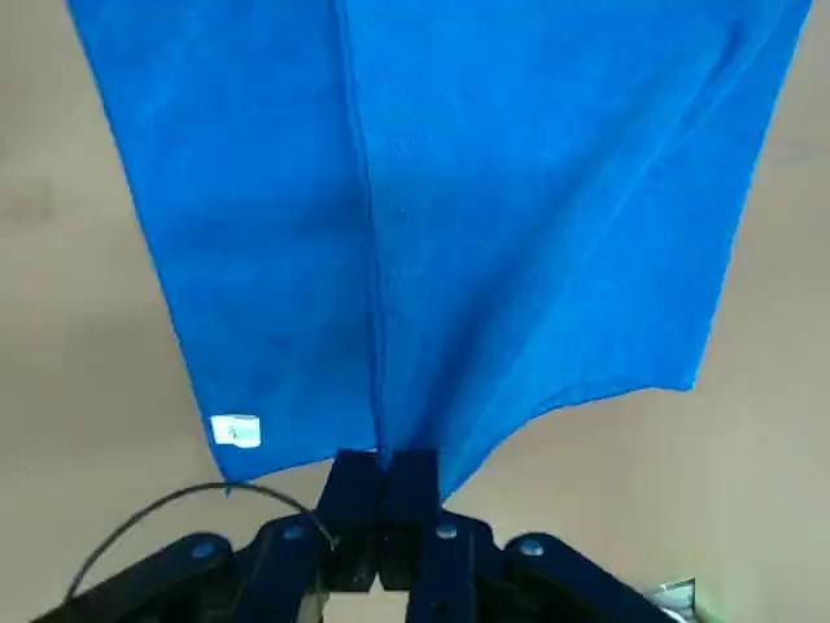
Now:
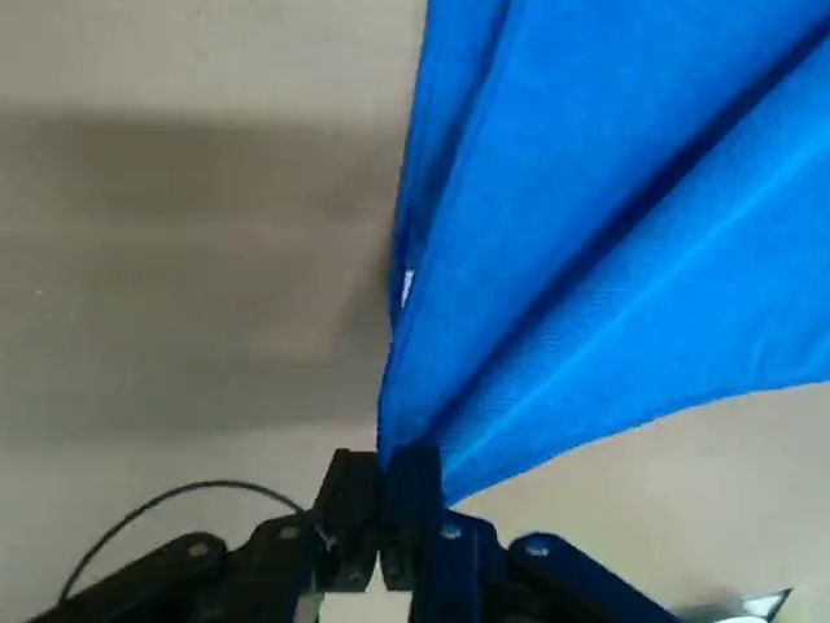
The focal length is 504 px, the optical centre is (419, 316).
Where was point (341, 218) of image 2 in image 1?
[164, 395]
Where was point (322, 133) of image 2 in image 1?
[137, 358]
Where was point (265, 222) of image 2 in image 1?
[125, 406]
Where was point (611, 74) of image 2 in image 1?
[277, 289]
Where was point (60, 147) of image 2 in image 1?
[17, 397]
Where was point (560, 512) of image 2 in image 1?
hidden
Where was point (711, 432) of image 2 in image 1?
[505, 465]
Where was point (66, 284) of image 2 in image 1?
[39, 457]
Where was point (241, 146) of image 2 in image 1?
[100, 375]
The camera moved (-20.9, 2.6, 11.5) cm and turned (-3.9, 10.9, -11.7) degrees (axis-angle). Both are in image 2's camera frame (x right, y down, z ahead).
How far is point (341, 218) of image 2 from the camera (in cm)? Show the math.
In image 1: (164, 395)
Lens distortion: small
With the camera's turn undone = (164, 395) rotated by (3.9, -10.9, 11.7) degrees = (22, 298)
Disparity in x = 22 - 341 = -319 px
Pixels from centre = 22 - 419 = -397 px
Depth = (focal length × move right - pixels from centre × move ahead) / disparity = (504 × (-20.9) - (-397) × 11.5) / (-319) = (-10533.6 - (-4565.5)) / (-319) = -5968.1 / (-319) = 18.7 cm
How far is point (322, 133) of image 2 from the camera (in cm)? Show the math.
In image 1: (137, 358)
Lens distortion: small
With the camera's turn undone = (137, 358) rotated by (3.9, -10.9, 11.7) degrees = (-5, 250)
Disparity in x = -5 - 322 = -327 px
Pixels from centre = -5 - 419 = -424 px
Depth = (focal length × move right - pixels from centre × move ahead) / disparity = (504 × (-20.9) - (-424) × 11.5) / (-327) = (-10533.6 - (-4876)) / (-327) = -5657.6 / (-327) = 17.3 cm
